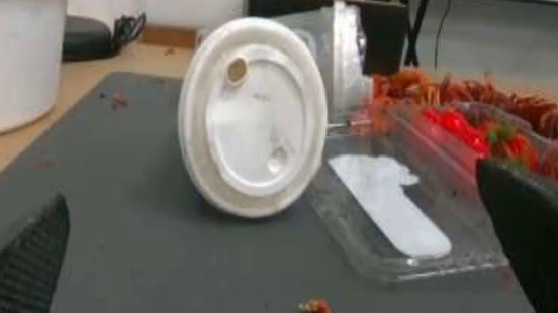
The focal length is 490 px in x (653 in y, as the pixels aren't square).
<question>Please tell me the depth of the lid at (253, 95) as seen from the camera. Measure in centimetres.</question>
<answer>approx. 28.2cm</answer>
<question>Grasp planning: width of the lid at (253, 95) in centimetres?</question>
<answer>approx. 8.7cm</answer>
